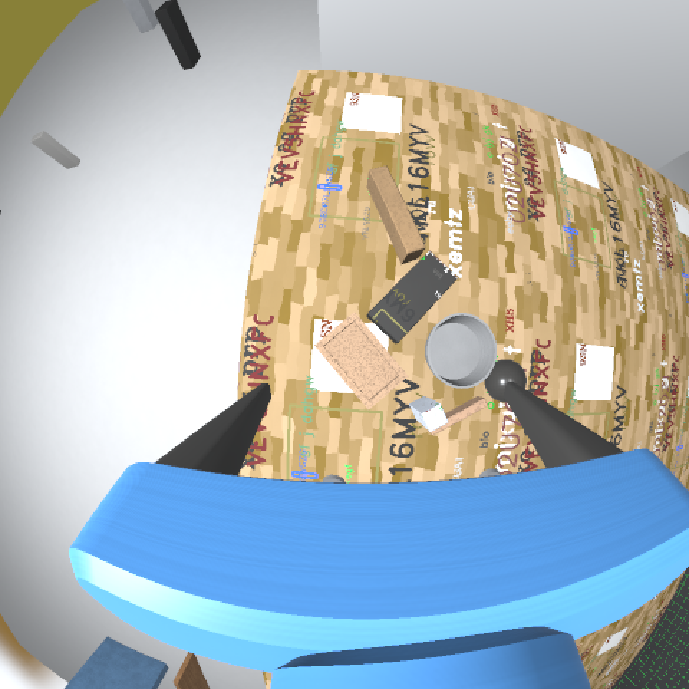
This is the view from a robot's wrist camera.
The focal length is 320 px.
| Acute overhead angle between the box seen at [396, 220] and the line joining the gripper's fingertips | 68° |
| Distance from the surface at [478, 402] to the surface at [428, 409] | 6.5 centimeters |
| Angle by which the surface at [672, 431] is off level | 0° |
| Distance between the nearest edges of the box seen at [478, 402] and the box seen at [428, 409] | 0.8 centimeters |
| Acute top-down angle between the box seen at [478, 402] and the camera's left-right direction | 25° |
